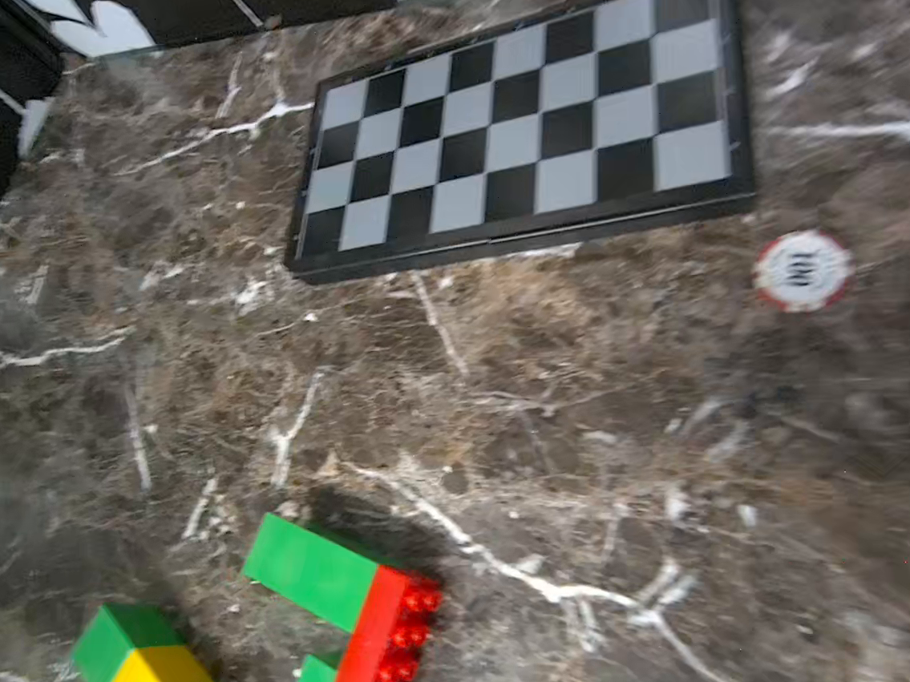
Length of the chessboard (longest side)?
27.6 cm
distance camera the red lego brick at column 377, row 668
24.3 cm
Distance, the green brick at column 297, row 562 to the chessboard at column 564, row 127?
26.2 cm
